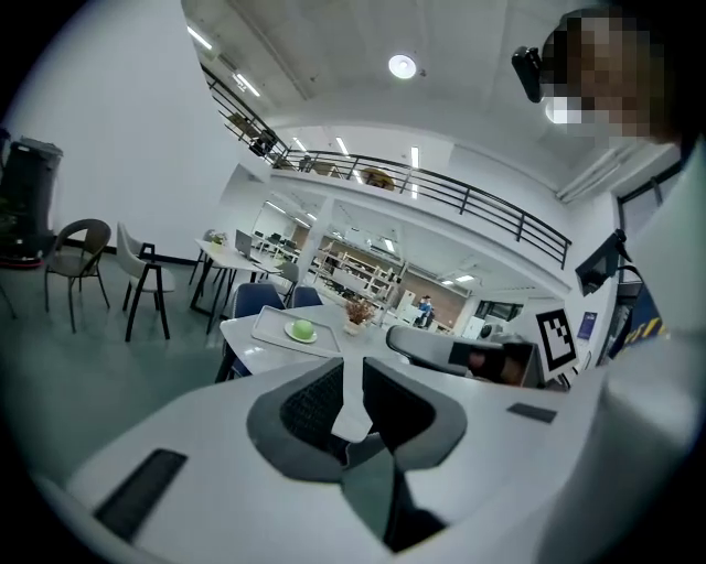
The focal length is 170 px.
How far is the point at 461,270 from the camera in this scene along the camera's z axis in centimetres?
430.1

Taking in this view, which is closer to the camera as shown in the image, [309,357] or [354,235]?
[309,357]

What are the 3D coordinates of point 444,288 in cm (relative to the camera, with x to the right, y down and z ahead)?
(333.8, 43.3, 556.8)

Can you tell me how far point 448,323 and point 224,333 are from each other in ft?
21.55

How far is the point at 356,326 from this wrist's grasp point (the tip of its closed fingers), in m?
0.91

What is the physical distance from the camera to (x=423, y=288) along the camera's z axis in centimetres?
584.8

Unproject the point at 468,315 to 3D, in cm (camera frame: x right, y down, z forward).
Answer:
(415.7, 141.3, 516.0)

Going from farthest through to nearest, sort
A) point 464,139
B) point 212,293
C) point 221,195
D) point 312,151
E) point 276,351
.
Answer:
point 312,151 > point 464,139 > point 221,195 > point 212,293 > point 276,351

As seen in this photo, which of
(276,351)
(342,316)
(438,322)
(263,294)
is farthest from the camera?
(438,322)

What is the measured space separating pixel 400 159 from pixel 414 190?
270.5cm

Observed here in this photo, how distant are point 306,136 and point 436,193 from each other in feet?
17.40

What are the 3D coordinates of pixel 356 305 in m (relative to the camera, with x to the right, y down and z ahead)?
(0.032, 0.176, 0.978)

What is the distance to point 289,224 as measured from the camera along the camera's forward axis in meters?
6.35

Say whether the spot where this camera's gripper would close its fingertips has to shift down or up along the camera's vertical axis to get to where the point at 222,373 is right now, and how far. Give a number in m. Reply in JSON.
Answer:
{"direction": "down", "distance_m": 0.361}

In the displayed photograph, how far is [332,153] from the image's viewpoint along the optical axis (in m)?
3.76

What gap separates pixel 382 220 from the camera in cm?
412.6

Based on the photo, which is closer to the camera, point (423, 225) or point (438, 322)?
point (423, 225)

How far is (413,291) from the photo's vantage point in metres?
5.95

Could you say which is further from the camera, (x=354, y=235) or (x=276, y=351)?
(x=354, y=235)

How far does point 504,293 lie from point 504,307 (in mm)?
521

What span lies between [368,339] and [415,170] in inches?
139.79

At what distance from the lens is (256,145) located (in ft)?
10.90

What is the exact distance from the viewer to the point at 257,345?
521 millimetres

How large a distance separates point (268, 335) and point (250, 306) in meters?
0.30

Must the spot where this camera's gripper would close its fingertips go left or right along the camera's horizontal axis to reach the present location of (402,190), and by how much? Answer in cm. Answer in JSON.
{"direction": "right", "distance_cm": 102.8}

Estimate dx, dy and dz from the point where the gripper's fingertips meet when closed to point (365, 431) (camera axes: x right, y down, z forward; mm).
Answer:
(31, 372, 248)

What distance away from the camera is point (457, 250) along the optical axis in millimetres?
3469
